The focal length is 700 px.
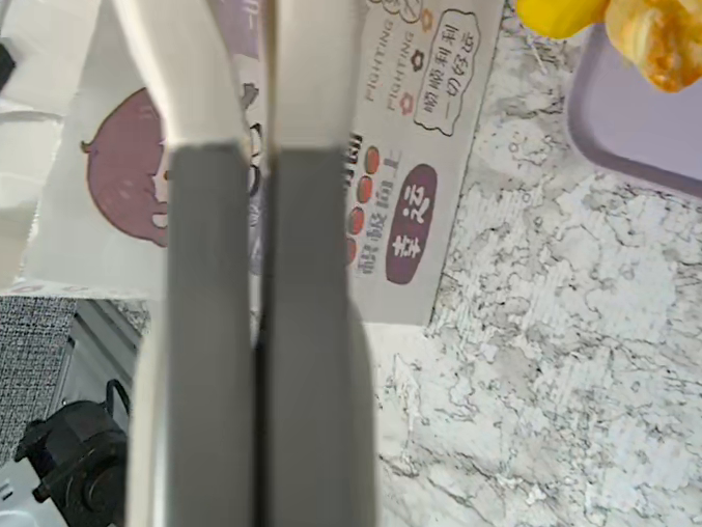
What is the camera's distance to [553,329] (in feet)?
1.383

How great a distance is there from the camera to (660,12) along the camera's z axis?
32.8 centimetres

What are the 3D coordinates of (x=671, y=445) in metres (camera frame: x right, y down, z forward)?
(0.150, 0.078, 0.378)

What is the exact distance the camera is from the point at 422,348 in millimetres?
481

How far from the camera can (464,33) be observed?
43.6 centimetres

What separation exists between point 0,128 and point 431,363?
0.297 meters

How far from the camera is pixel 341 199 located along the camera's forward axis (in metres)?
0.071

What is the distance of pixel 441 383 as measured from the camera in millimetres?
470

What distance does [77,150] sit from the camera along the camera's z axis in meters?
0.271

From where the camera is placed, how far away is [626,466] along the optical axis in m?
0.391

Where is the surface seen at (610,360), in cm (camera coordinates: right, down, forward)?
(13.2, 4.4, 40.0)

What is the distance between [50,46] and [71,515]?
0.320 meters

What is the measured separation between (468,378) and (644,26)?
0.218m

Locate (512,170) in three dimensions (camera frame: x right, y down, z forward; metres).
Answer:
(0.096, -0.057, 0.446)

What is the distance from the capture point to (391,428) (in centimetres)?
49.4
